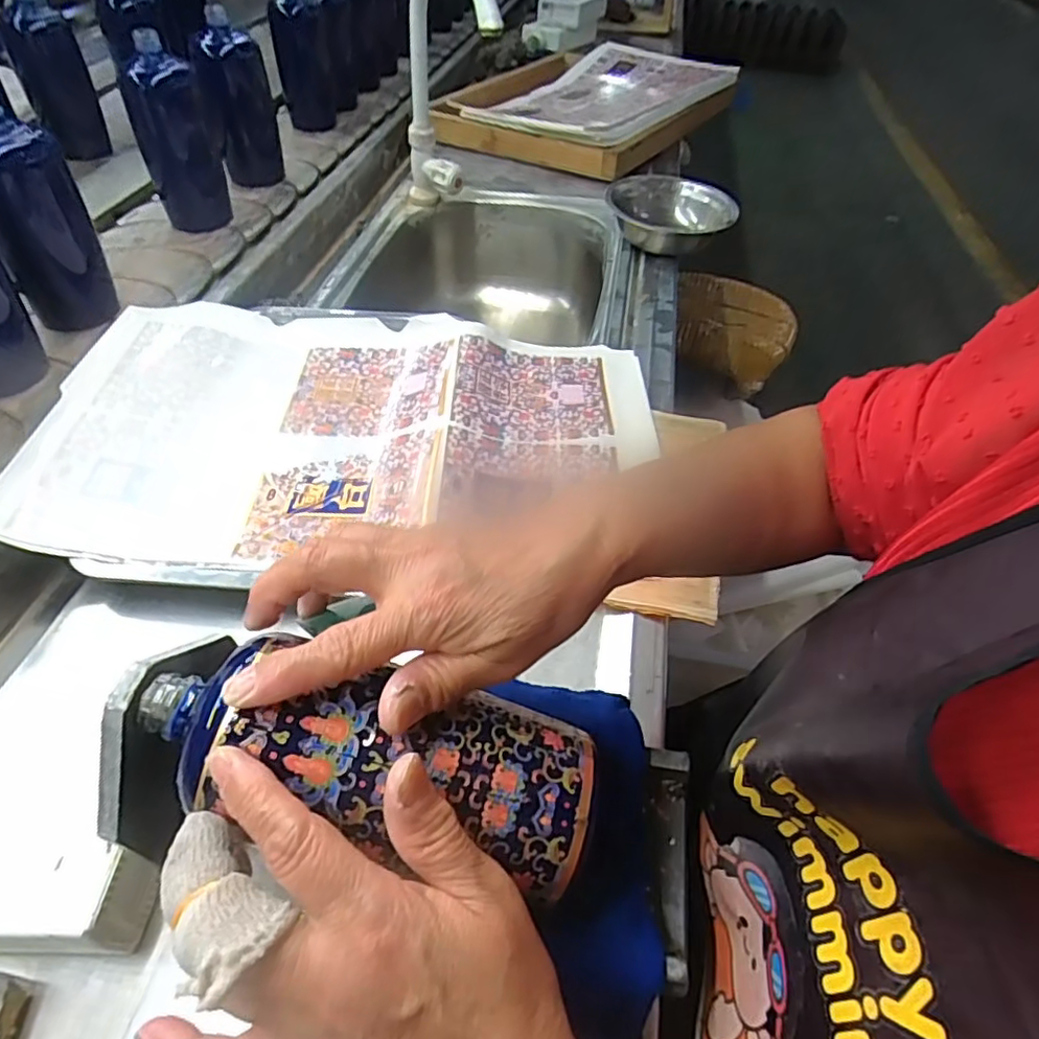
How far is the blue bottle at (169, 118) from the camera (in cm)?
73.8
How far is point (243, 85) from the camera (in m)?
0.787
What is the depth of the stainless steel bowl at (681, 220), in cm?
81.1
